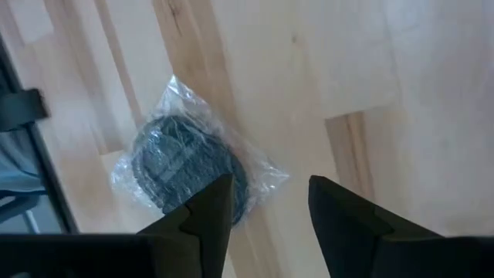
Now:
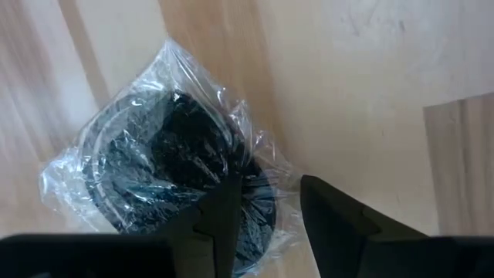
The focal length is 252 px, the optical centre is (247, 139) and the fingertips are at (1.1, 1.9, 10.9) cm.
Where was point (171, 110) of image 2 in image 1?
[180, 129]
